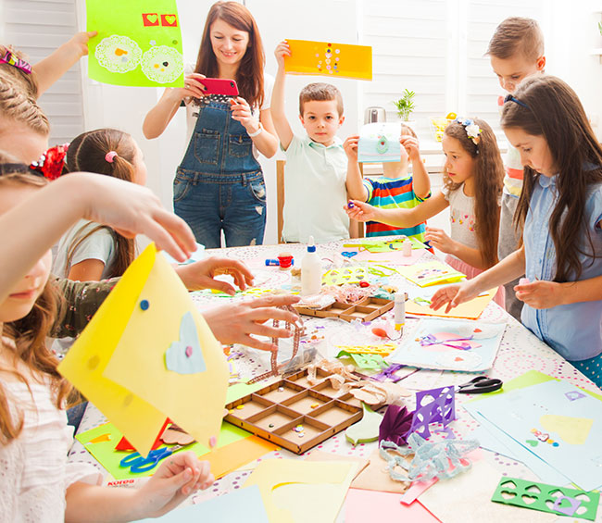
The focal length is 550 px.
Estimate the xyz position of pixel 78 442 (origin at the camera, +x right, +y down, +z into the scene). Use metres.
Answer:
(-0.39, 0.31, 0.96)

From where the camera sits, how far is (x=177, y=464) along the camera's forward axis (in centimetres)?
72

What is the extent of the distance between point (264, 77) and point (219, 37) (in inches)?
9.9

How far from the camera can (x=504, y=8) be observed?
4.21m

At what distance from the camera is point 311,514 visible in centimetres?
78

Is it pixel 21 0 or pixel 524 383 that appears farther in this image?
pixel 21 0

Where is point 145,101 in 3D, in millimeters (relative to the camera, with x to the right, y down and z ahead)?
(-922, -952, 3297)

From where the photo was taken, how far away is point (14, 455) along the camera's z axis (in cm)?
64

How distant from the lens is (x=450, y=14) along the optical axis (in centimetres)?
413

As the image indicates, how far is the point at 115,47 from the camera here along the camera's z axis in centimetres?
188

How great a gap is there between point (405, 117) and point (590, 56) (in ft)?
4.81

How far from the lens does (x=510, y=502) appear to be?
30.7 inches

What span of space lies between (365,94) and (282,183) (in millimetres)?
1655

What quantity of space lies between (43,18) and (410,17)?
2475 mm

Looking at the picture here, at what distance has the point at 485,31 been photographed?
4184 mm

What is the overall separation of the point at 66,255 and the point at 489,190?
5.10ft

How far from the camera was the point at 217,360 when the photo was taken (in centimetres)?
67

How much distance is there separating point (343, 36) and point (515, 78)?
1.81 metres

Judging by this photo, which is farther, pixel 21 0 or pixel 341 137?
pixel 341 137

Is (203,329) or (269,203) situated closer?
(203,329)

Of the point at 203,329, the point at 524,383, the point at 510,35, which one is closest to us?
the point at 203,329

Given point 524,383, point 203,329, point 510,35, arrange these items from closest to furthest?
point 203,329 → point 524,383 → point 510,35

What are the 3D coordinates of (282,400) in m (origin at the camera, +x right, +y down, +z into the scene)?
(-0.03, 0.27, 1.06)
